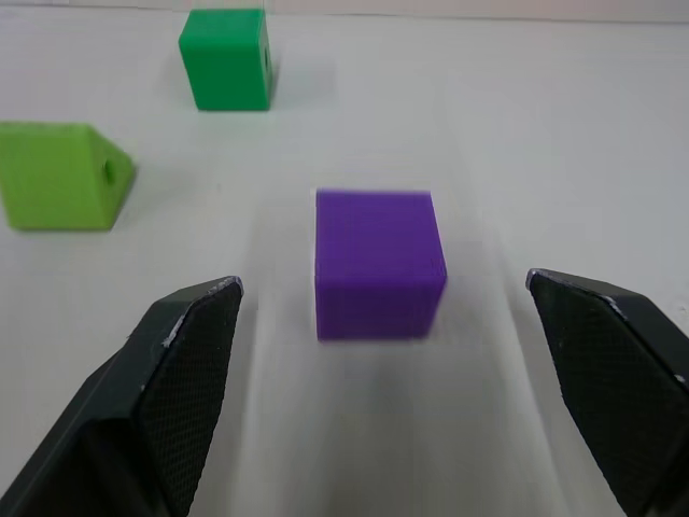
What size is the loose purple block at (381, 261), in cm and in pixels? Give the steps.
Actual size: about 3.7 cm
Edge pixels: (381, 191), (381, 339)
Size in the image = 339 - 191 = 148 px
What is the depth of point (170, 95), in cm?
17.7
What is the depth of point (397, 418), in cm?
9.7
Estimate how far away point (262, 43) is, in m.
0.160
